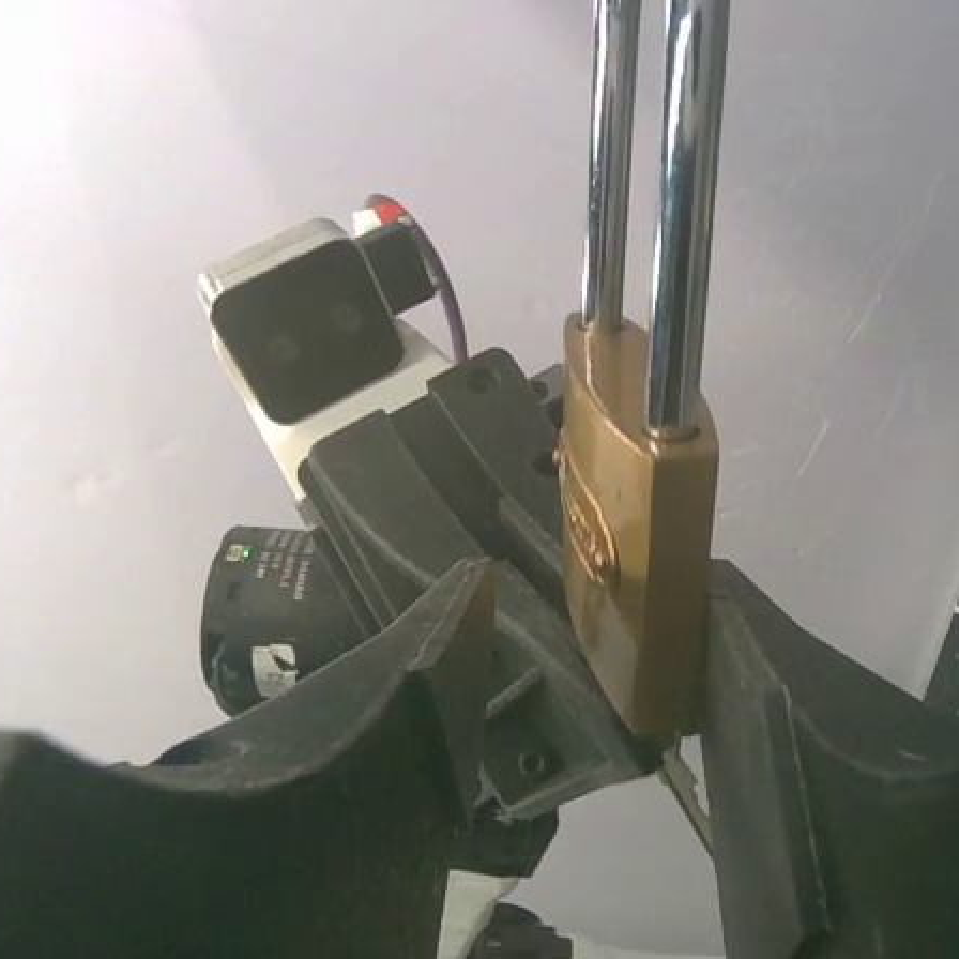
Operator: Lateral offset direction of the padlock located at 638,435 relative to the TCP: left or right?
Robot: Easy: right.
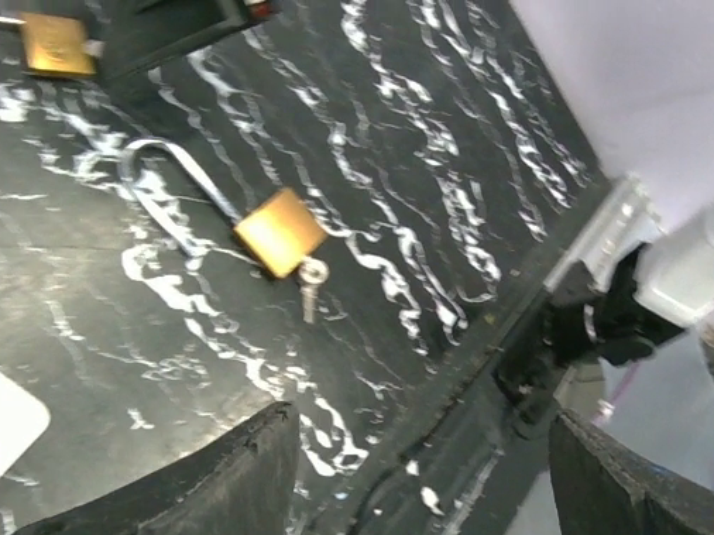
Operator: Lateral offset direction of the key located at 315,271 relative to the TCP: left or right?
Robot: Easy: left.
